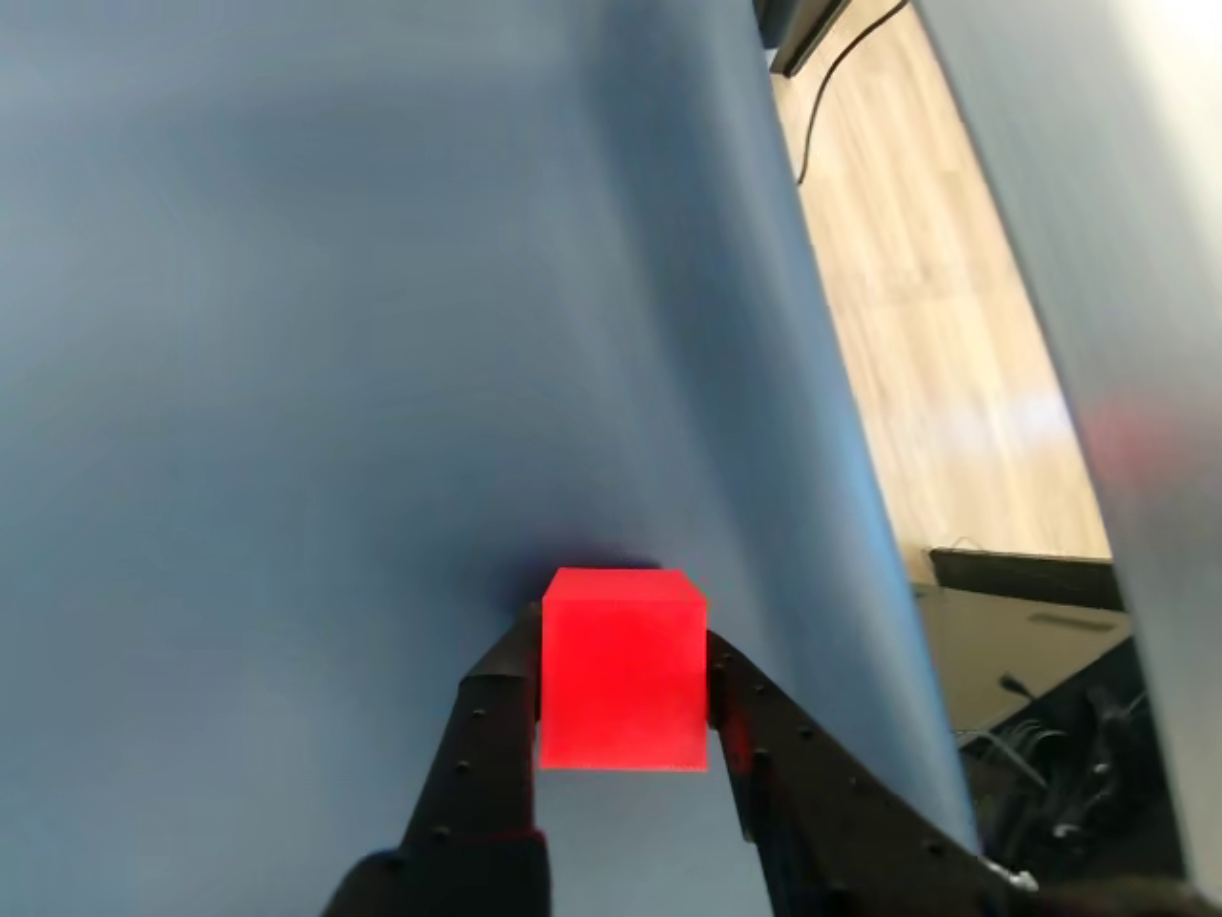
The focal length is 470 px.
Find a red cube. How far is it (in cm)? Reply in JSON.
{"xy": [621, 692], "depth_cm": 10.4}
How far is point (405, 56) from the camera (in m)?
0.130
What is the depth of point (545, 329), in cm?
13.9
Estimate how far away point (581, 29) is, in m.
0.137
